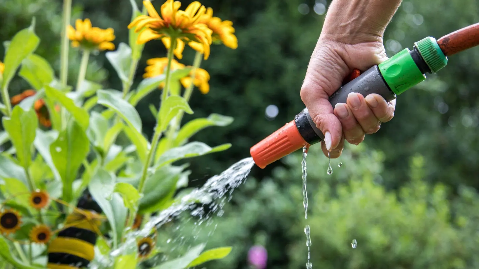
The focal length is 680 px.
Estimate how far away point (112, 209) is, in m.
0.743
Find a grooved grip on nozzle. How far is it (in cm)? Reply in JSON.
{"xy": [277, 145], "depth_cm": 68.8}
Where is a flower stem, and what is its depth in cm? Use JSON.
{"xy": [155, 132], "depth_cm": 70.7}
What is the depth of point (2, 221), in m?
0.729
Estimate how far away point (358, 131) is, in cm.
68.6
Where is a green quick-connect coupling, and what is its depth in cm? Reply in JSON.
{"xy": [401, 72], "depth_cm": 63.0}
